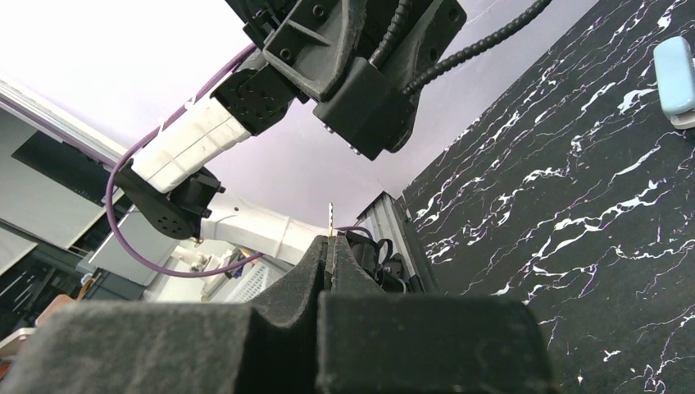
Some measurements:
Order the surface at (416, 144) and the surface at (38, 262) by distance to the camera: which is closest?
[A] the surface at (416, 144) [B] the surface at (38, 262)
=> [A]
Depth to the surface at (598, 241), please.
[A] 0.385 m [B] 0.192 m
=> [A]
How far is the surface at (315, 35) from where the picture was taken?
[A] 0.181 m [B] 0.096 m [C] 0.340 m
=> [A]
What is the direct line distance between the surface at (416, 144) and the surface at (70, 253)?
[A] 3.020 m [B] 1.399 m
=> [A]
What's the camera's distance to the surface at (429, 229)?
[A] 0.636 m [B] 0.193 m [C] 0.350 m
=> [A]
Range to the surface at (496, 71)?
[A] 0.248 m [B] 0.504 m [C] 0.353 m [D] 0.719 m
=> [D]
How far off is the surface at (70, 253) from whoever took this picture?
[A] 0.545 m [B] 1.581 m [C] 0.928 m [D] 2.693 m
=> [D]
